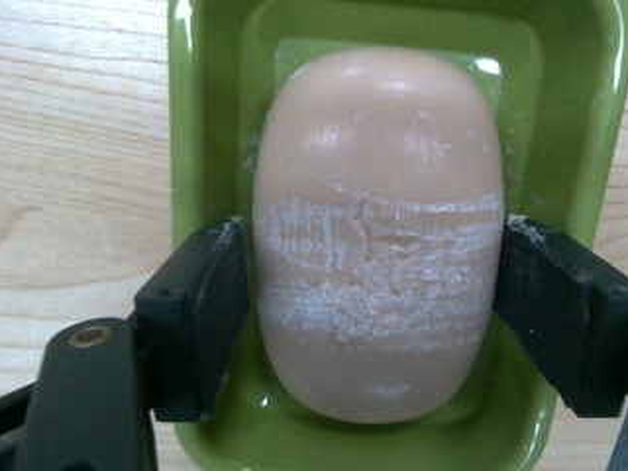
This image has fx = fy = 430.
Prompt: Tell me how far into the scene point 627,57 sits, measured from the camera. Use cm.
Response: 8.5 cm.

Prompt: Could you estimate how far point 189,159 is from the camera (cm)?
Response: 10.1 cm.

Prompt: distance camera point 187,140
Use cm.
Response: 9.9 cm.

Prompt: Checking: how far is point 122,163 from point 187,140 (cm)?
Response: 3.8 cm.

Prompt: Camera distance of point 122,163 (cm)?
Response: 12.7 cm.

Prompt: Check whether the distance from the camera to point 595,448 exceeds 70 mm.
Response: Yep.

